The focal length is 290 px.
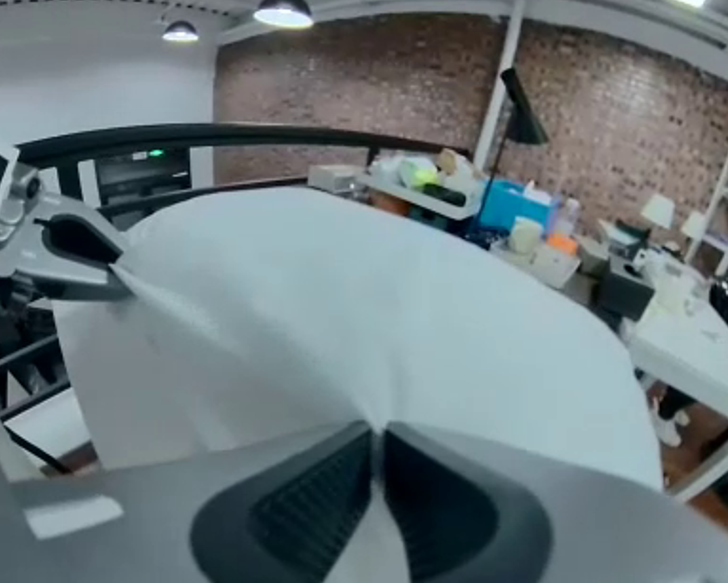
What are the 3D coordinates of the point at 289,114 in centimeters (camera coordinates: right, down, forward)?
(-116.2, -271.0, 392.8)

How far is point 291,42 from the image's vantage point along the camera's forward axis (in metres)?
3.430

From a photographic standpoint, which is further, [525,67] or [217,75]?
[217,75]

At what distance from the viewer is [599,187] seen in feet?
6.498

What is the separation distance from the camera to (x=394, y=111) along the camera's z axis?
2941 mm

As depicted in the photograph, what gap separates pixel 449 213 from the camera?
765mm

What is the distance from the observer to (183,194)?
857 mm

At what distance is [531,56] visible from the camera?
1912mm

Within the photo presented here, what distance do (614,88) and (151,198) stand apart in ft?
10.626

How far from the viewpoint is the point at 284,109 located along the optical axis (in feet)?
12.989

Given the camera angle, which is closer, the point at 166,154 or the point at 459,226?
the point at 459,226

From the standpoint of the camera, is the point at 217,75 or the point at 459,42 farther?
the point at 217,75

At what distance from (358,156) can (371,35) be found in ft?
5.024

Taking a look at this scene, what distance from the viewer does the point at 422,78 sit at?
102.57 inches

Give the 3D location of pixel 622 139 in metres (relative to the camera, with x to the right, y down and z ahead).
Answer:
(2.182, -1.290, 1.721)

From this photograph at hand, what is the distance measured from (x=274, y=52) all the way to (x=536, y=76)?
12.944 ft

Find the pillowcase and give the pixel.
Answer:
(394, 325)

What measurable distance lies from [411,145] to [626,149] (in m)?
1.911
